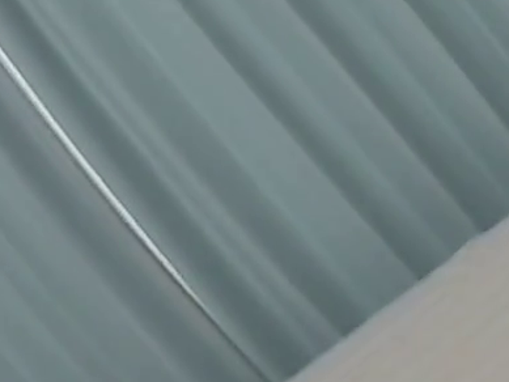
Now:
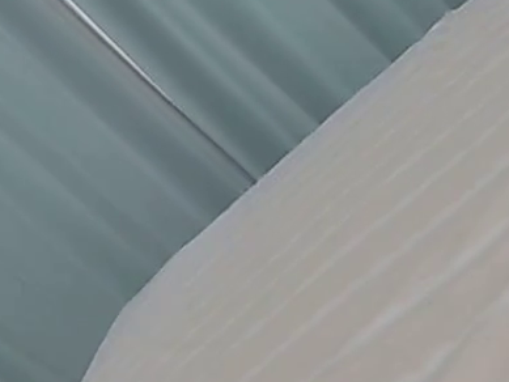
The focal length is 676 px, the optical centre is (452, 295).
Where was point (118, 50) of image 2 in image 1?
[154, 241]
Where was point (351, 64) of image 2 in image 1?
[376, 277]
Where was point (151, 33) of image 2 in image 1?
[187, 229]
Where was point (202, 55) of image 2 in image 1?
[234, 255]
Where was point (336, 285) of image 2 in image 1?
out of view
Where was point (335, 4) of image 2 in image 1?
[366, 217]
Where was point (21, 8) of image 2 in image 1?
[66, 189]
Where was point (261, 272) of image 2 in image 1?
out of view
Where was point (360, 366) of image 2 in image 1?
out of view
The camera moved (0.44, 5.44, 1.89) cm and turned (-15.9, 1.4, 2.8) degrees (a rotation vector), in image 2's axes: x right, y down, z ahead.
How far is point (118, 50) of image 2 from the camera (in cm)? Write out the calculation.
In image 1: (154, 241)
Lens distortion: too large to triangulate
Depth ≈ 134.4 cm
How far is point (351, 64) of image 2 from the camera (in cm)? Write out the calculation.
In image 1: (376, 277)
Lens distortion: too large to triangulate
Depth ≈ 141.4 cm
